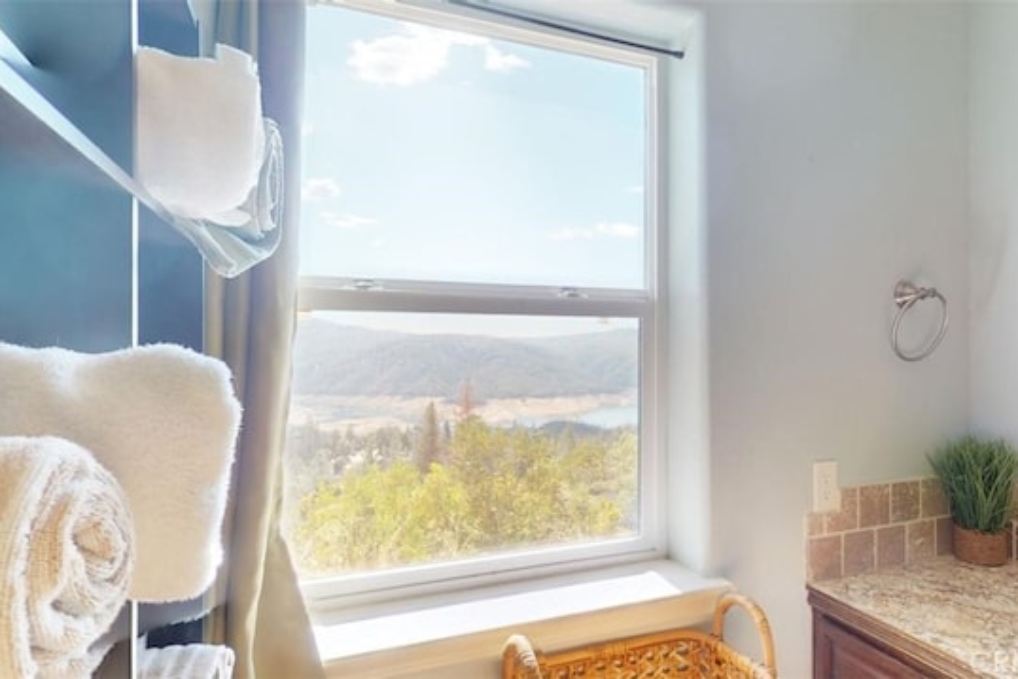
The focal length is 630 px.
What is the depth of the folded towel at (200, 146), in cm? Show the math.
Endpoints: (218, 44), (217, 224)
Actual size ≈ 17.3 cm
Size in pixels = √((218 − 217)² + (224 − 44)²) = 180 px
Depth = focal length × actual size ÷ size in pixels = 630 × 17.3 ÷ 180 = 60.5 cm
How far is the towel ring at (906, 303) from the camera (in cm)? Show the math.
Endpoints: (912, 281), (912, 362)
Actual size ≈ 22.0 cm
Size in pixels = 362 − 281 = 81 px
Depth = focal length × actual size ÷ size in pixels = 630 × 22.0 ÷ 81 = 171.1 cm
